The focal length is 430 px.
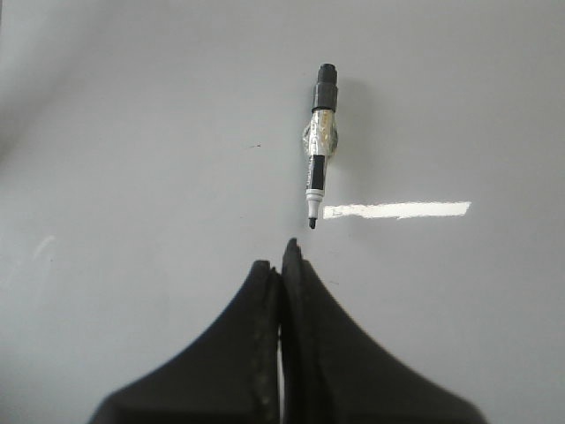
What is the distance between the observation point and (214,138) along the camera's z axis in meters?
0.374

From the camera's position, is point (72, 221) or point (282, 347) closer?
point (282, 347)

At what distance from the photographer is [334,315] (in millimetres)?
91

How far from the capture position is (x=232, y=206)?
1.197ft

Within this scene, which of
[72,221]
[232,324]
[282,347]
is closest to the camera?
[232,324]

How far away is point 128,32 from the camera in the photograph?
39.0 cm

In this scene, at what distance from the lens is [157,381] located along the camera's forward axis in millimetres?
62

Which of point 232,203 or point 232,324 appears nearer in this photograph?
point 232,324

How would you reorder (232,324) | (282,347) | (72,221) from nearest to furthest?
(232,324) → (282,347) → (72,221)

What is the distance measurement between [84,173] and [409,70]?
29.3 centimetres

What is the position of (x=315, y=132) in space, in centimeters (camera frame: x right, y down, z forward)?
(2.6, -4.8, 34.7)

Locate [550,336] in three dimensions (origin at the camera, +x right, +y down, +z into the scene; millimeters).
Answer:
(211, 114, 344)

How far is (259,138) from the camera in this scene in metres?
0.372

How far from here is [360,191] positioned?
36.3cm

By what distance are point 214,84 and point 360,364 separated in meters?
0.341

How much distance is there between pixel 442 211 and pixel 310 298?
0.289 metres

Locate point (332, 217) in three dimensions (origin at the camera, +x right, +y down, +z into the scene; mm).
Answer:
(41, 21, 361)

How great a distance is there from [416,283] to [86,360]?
10.73 inches

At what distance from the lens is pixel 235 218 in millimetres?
363

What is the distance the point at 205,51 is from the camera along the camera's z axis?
385 mm

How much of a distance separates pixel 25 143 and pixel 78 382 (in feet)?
0.673

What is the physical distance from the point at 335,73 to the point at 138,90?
0.173m
